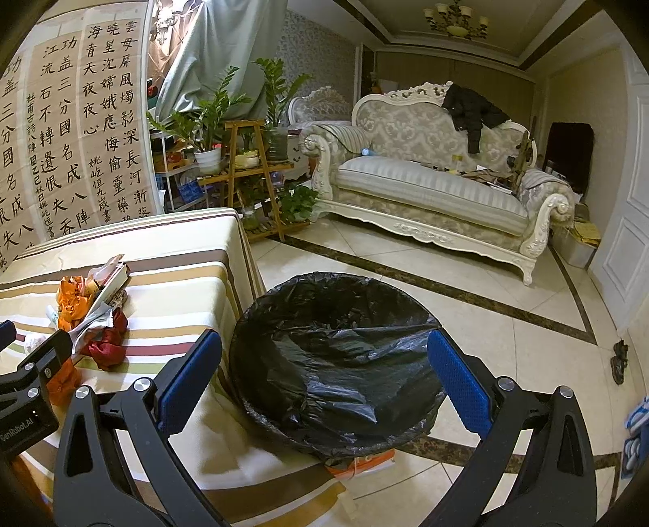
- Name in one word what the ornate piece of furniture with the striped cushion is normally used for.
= Sitting
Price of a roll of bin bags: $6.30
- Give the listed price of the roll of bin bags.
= The roll of bin bags is listed at $6.30.
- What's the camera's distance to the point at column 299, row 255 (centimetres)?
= 146
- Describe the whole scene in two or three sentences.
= A robot's grippers are visible in a living room with a tiled floor, near a bin lined with a black plastic bag and a surface covered by a striped cloth with crumpled wrappers on it. Behind them are an ornate cream sofa with a dark garment over its back and a wooden stand with potted plants. A panel of Chinese characters hangs on the left.
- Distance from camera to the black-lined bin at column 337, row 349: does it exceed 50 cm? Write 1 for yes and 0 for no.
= 0
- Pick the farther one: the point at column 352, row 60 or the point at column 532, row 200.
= point at column 352, row 60
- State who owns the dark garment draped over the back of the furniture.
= The photo can't show who owns the dark garment.
